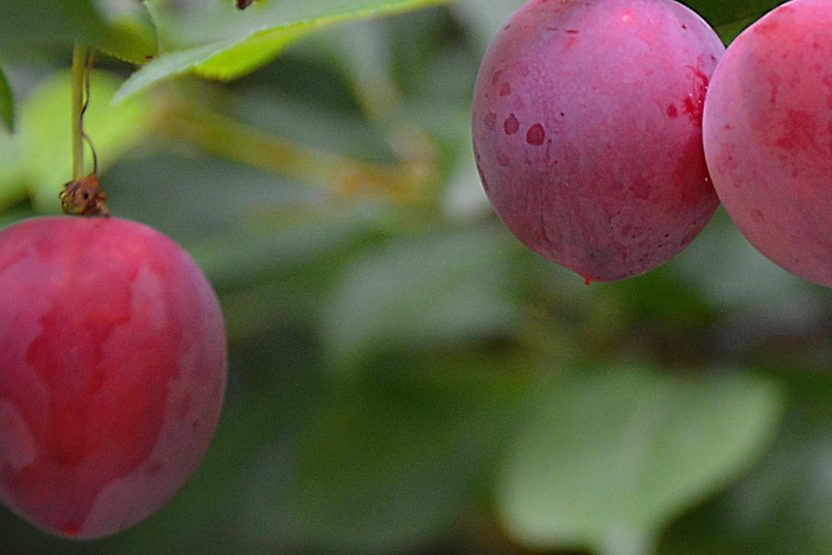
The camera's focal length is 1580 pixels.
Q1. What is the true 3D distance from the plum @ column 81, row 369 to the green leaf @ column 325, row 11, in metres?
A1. 0.056 metres

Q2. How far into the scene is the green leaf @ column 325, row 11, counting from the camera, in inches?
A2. 8.1 inches

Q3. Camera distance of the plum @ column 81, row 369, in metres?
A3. 0.176 metres

